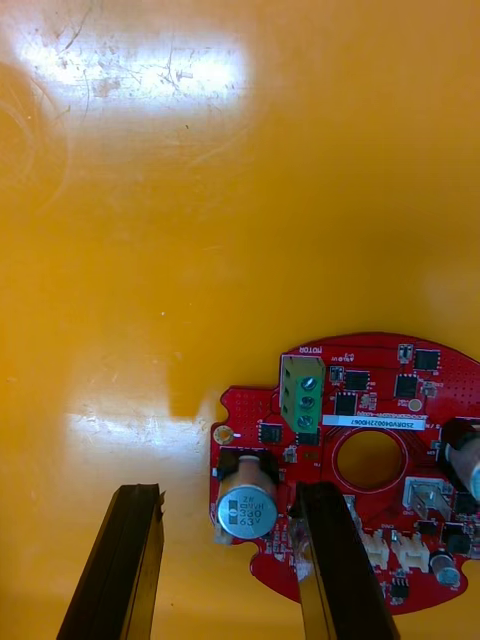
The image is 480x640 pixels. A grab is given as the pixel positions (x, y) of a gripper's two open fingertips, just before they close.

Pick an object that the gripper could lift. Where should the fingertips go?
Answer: [[242, 370], [356, 393]]

